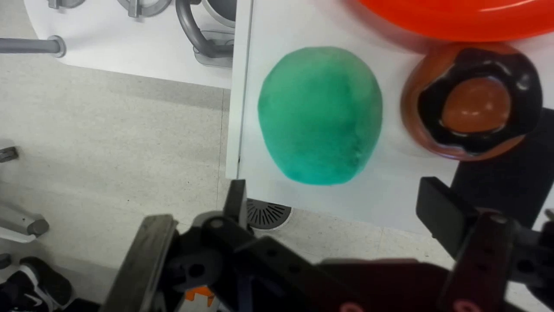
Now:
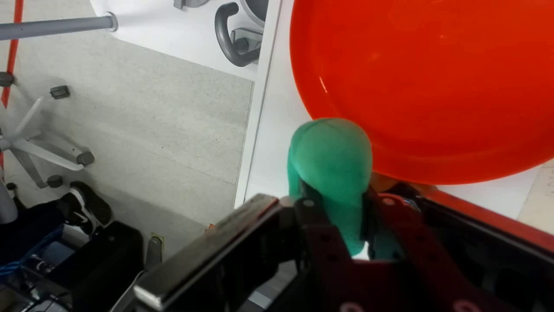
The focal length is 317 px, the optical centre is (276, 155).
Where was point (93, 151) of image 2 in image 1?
[47, 218]
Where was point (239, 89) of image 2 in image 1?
[209, 123]
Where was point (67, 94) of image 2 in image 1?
[15, 156]
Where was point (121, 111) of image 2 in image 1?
[78, 166]
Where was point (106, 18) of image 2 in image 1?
[52, 42]
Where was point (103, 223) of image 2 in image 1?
[62, 303]
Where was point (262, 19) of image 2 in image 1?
[228, 17]
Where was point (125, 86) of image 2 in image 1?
[82, 138]
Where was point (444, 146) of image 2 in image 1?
out of view
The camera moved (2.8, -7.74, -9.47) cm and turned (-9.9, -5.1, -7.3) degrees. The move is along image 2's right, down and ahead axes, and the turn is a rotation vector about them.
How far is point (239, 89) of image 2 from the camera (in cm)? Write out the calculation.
Same point in image 1: (209, 123)
Lens distortion: small
Without the rotation = (209, 123) rotated by (9.9, 5.1, 7.3) degrees = (244, 60)
Shift in y = 60 − 89 = -29 px
Pixels from centre = 60 − 155 = -95 px
Depth = (focal length × move down − pixels from centre × move ahead) / shift = (317 × (-7.74) − (-95) × (-9.47)) / (-29) = (-2453.58 − 899.65) / (-29) = -3353.23 / (-29) = 115.6 cm
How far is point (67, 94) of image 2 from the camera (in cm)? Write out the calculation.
Same point in image 1: (15, 156)
Lens distortion: small
Without the rotation = (15, 156) rotated by (9.9, 5.1, 7.3) degrees = (59, 72)
Shift in y = 72 − 94 = -22 px
Pixels from centre = 72 − 155 = -83 px
Depth = (focal length × move down − pixels from centre × move ahead) / shift = (317 × (-7.74) − (-83) × (-9.47)) / (-22) = (-2453.58 − 786.01) / (-22) = -3239.59 / (-22) = 147.3 cm
